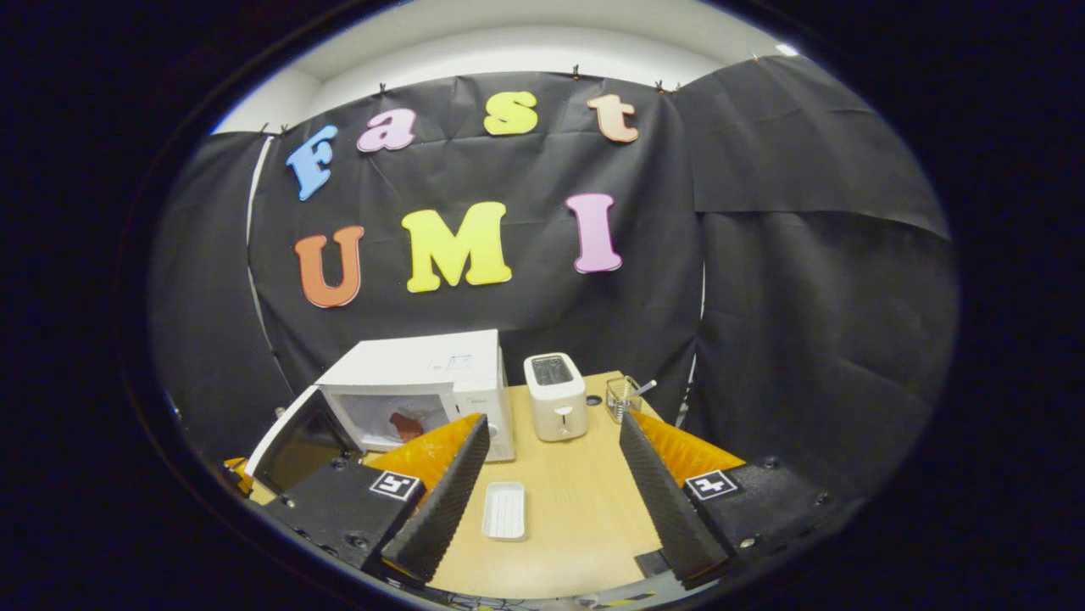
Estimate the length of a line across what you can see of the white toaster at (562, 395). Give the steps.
Physical size ≈ 12.1 cm
Edges: (530, 401), (585, 391)
Size in pixels = √((585 − 530)² + (401 − 391)²) = 56 px
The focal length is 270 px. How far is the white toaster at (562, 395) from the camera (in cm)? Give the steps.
Distance = focal length × physical size / size in pixels = 270 × 12.1 / 56 = 58.3 cm
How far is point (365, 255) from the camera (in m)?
0.763
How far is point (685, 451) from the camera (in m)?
0.090
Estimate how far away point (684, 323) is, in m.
1.027
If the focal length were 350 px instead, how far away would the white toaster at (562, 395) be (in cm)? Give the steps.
Distance = focal length × physical size / size in pixels = 350 × 12.1 / 56 = 75.6 cm
